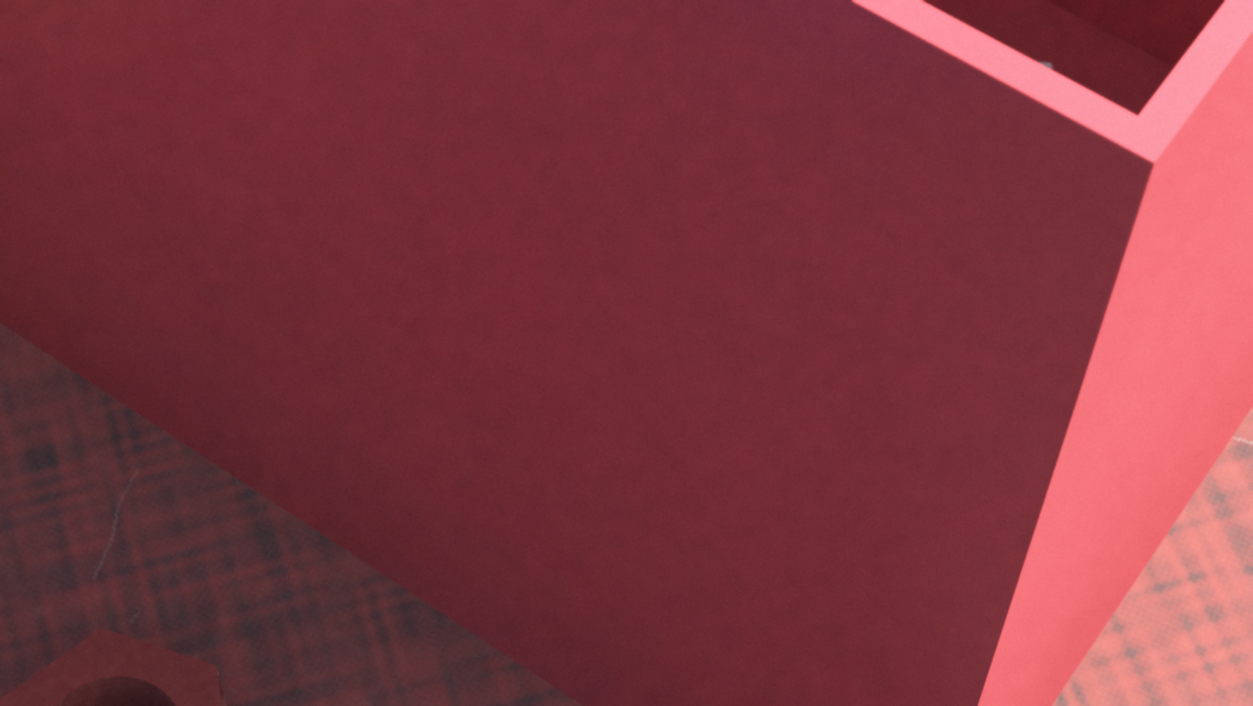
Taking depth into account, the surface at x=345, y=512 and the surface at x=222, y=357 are 3.9 cm apart.
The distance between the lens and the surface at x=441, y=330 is 40.0 cm.
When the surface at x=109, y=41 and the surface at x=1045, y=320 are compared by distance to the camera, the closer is the surface at x=1045, y=320.
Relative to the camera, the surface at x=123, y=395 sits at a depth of 50.5 cm.
